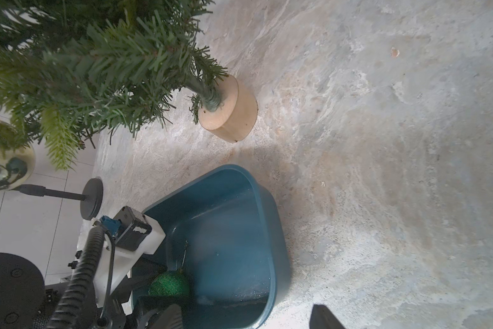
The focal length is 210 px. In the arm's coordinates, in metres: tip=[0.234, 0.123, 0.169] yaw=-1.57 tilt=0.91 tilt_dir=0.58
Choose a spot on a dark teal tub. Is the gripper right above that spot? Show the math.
Dark teal tub: at (219, 213)
Where the gripper would land: (335, 280)
Offset right in the picture: about -0.160 m
Offset up in the picture: about 0.079 m
Picture right, in the arm's axes = (cos(yaw), sin(yaw)) = (cos(-1.57), sin(-1.57)) = (0.001, -1.000)
Picture up, in the arm's axes = (-sin(yaw), cos(yaw)) = (1.000, 0.001)
Move = offset right * picture right + offset up * picture up = -0.160 * (0.001, -1.000) + 0.079 * (1.000, 0.001) = (0.079, 0.160) m
New position = tip + move = (0.234, 0.123) + (0.079, 0.160) = (0.313, 0.283) m
Distance to move = sqrt(0.079^2 + 0.160^2) = 0.178 m
Lined up (within 0.02 m)? 0.178 >= 0.02, so no
